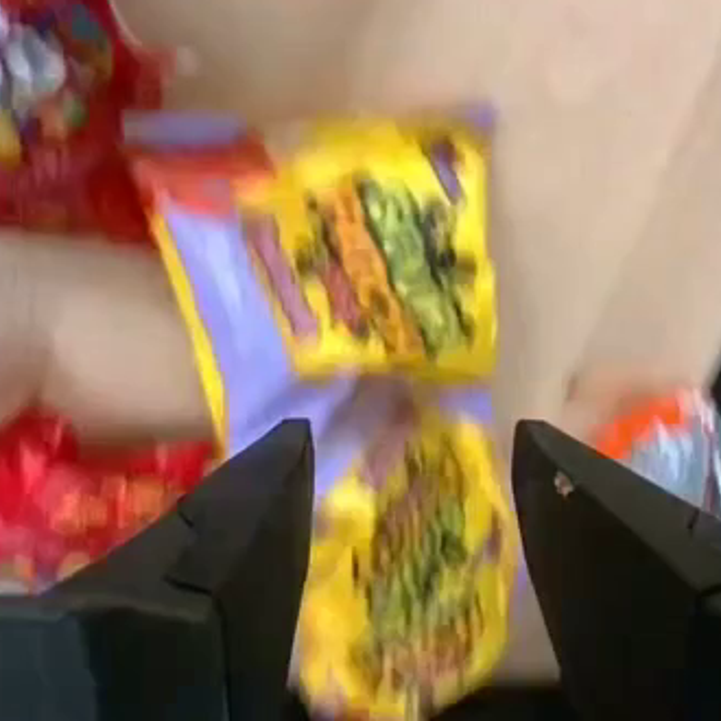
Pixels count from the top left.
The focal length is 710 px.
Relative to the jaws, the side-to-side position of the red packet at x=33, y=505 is 7.4 centimeters left.
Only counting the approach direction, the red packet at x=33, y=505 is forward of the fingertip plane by 2.3 centimeters.
